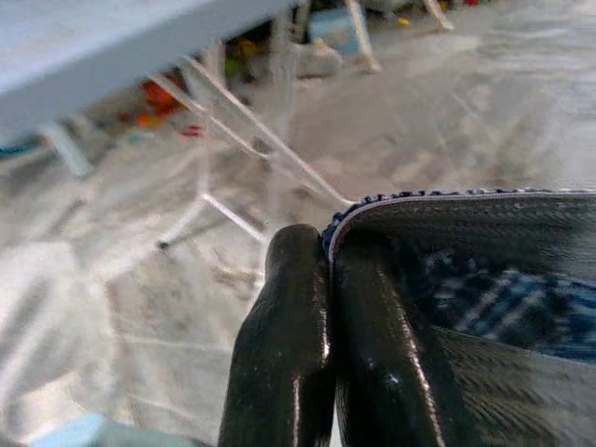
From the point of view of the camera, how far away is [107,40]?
373 mm

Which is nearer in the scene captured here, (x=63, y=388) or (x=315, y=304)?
(x=315, y=304)

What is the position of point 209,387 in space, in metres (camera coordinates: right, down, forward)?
(-0.210, 0.382, 0.881)

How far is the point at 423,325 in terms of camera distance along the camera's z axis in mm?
63

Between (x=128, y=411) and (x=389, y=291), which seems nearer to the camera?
(x=389, y=291)

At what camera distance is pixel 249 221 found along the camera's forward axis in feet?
3.981

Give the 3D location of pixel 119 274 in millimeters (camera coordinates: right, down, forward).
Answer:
(-553, 157, 1164)

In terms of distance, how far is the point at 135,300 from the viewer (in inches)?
42.70

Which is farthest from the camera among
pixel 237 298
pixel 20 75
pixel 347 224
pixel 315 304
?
pixel 237 298

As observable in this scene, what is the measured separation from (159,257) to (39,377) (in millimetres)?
430

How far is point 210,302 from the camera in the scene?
40.83 inches

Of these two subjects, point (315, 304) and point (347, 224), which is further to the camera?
point (347, 224)

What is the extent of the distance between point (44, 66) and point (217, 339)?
75.1 cm

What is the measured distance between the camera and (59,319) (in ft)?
3.574

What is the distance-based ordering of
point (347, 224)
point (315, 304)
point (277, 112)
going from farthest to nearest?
point (277, 112), point (347, 224), point (315, 304)

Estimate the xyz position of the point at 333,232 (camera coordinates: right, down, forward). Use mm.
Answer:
(7, 2, 85)

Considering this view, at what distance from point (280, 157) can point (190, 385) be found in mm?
571

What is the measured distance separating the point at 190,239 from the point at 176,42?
875 millimetres

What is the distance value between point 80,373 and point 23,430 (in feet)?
0.529

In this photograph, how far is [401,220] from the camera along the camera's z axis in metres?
0.087

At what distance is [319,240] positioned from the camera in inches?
3.33

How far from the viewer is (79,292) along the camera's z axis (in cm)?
114.6

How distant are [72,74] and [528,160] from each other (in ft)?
3.871
